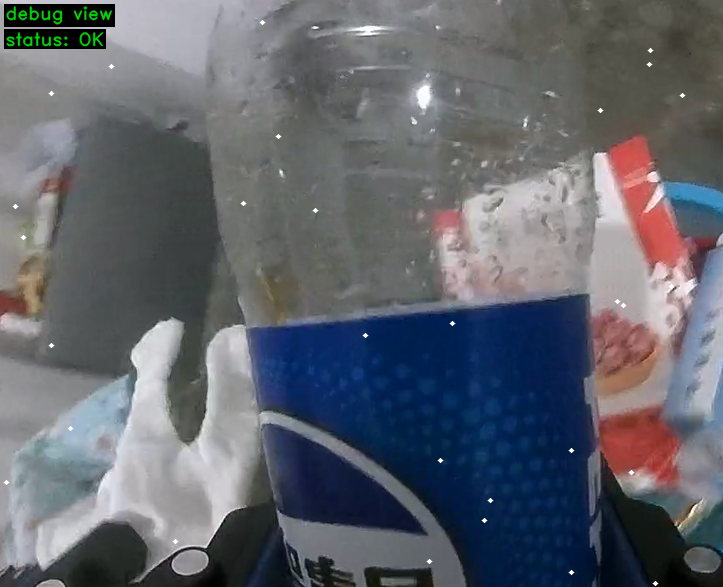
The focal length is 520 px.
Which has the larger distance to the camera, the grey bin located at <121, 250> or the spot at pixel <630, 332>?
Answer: the grey bin located at <121, 250>
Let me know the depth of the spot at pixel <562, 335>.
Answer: around 6.7 centimetres
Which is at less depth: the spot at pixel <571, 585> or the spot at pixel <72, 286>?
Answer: the spot at pixel <571, 585>
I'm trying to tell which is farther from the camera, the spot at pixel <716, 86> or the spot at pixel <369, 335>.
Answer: the spot at pixel <716, 86>
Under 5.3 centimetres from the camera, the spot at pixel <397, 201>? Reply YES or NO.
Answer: NO
